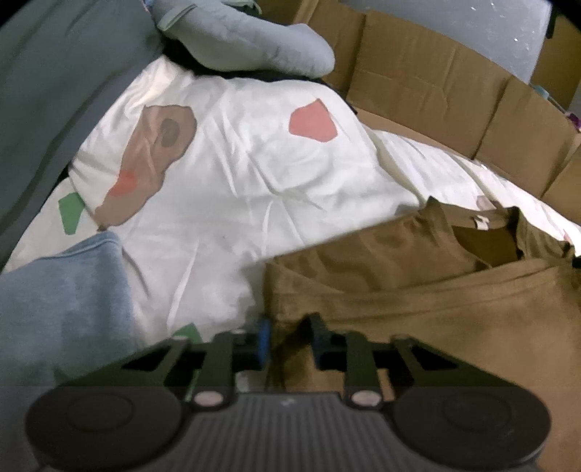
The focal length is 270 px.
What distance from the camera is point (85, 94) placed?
0.584ft

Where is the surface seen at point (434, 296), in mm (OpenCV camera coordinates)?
(112, 31, 179)

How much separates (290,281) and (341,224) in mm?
85

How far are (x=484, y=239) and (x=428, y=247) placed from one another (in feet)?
0.329

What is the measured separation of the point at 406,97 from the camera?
0.409 metres

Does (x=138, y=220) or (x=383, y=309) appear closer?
(x=383, y=309)

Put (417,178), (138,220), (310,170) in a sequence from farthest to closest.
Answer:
(417,178)
(310,170)
(138,220)

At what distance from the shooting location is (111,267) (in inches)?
6.09

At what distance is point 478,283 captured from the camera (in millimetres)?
195

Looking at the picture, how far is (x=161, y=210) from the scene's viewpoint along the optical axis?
207 millimetres

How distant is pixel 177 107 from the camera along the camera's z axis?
0.772ft

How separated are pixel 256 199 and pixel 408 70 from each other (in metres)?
0.405

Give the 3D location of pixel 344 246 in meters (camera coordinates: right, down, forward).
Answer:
(0.044, -0.006, 0.203)

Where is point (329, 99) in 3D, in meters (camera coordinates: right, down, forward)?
(0.054, -0.194, 0.292)

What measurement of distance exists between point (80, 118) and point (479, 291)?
0.418 meters

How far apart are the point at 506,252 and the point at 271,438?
335 millimetres

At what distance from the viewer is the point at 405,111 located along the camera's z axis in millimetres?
431

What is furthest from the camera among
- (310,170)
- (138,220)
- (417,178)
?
(417,178)

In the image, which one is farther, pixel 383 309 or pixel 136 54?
pixel 136 54

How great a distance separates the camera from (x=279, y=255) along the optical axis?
0.197 meters

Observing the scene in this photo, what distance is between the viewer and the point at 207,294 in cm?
17.2

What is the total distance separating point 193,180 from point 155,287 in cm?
10.8

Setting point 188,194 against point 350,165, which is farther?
point 350,165
